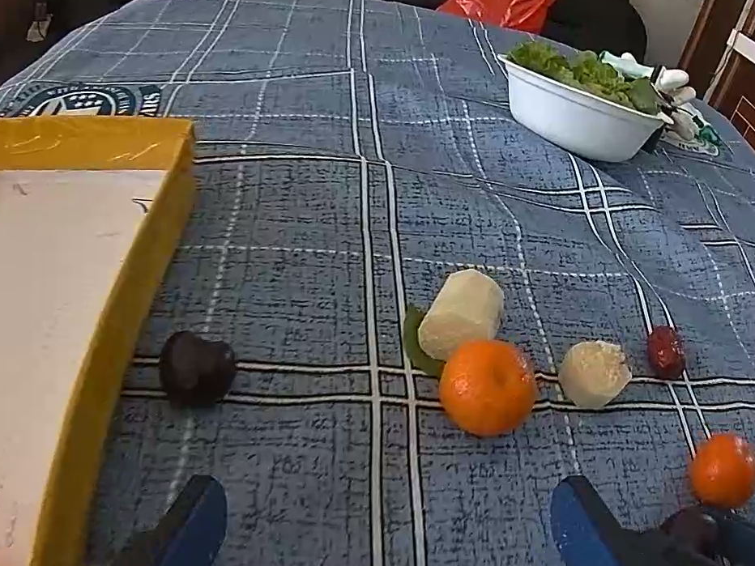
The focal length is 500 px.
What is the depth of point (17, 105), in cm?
29.3
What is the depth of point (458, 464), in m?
0.185
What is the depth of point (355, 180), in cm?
26.9
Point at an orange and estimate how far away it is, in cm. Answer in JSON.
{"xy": [488, 384], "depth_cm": 17.6}
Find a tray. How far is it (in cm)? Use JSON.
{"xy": [78, 212], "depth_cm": 22.8}
